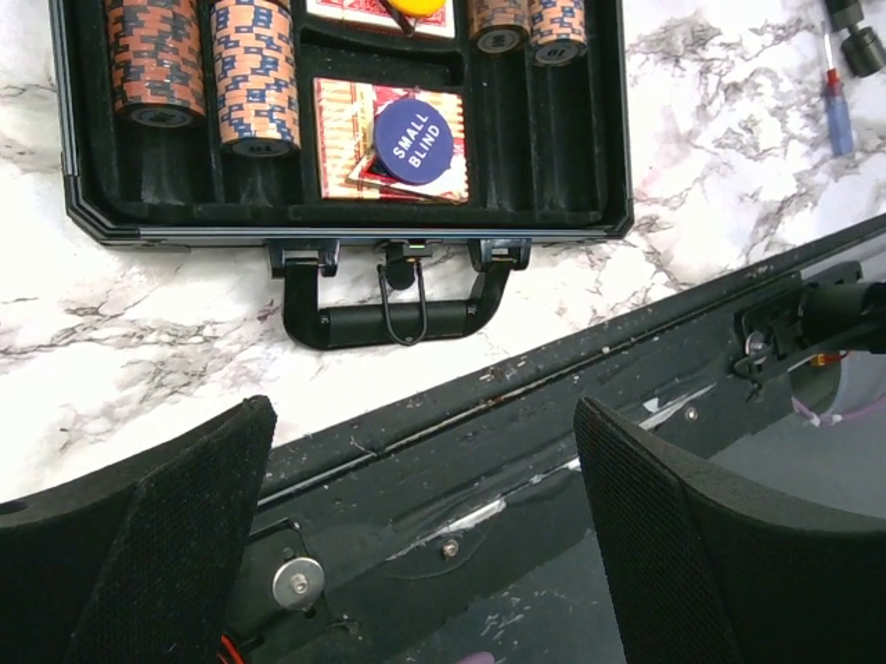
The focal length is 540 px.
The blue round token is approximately five centimetres in width.
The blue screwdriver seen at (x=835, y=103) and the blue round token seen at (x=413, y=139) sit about forty-nine centimetres from each other.
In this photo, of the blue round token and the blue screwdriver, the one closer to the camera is the blue round token.
